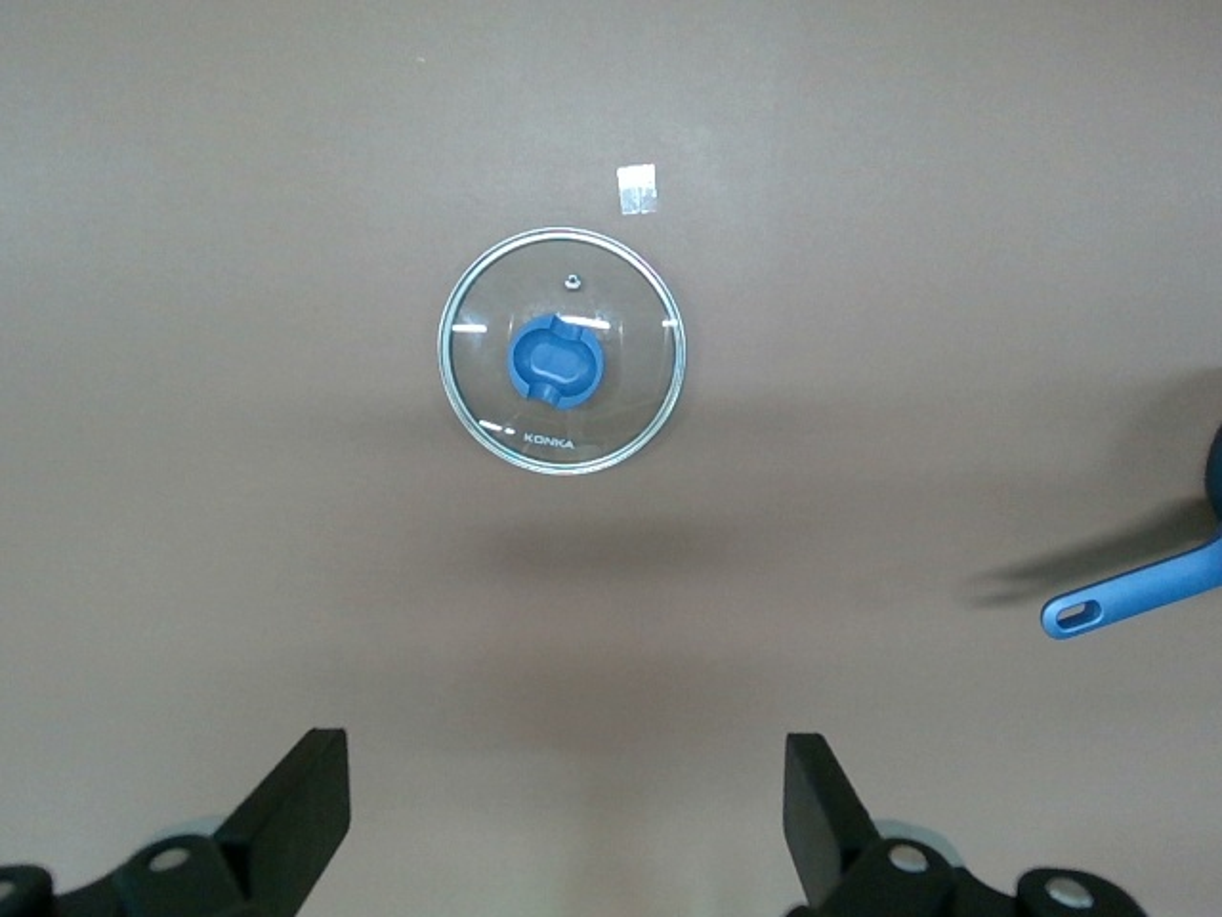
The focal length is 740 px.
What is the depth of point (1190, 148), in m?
0.48
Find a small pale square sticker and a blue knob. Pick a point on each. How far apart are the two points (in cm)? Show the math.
Small pale square sticker: at (638, 182), depth ≈ 48.6 cm
Blue knob: at (554, 352), depth ≈ 47.2 cm
Difference in the image plane ≈ 12.6 cm
Depth difference = 48.6 − 47.2 = 1.4 cm
Total distance = √(difference in the image plane² + depth difference²) = √(12.6² + 1.4²) = 12.7 cm
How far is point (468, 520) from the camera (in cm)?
54.7
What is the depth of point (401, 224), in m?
0.49
